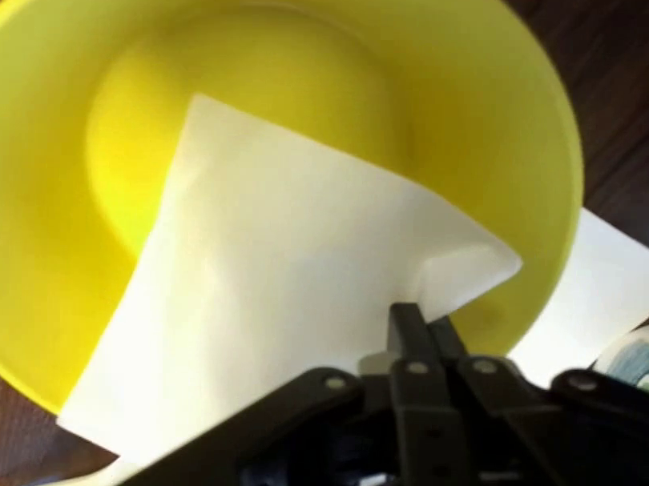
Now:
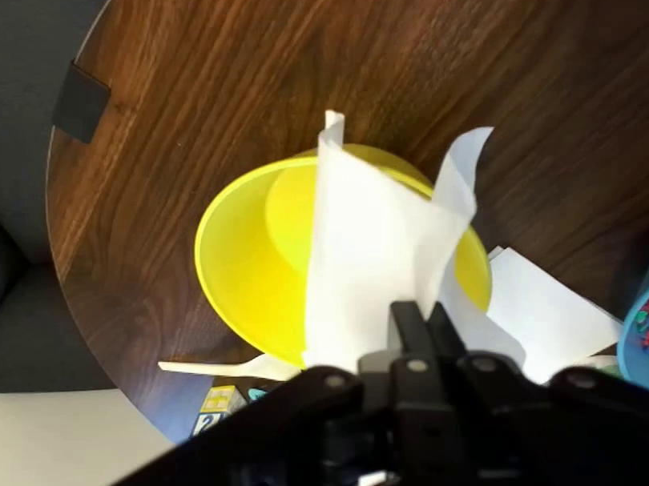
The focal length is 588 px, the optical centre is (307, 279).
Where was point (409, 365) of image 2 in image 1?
on the gripper
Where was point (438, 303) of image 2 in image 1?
moved
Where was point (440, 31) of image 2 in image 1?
out of view
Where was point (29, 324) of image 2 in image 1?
out of view
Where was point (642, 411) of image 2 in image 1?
on the gripper
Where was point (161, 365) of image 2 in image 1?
out of view
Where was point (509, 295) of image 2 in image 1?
hidden
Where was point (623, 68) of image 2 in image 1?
out of view
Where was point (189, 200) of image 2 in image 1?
out of view
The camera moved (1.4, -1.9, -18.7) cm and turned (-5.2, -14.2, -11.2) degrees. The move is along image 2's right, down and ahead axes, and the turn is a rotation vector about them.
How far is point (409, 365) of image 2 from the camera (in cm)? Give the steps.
Match in image 1: it moves with the camera, so can't triangulate
Depth ≈ 12.7 cm
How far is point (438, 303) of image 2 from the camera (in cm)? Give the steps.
Match in image 1: it moved, so can't triangulate
Depth ≈ 16.4 cm
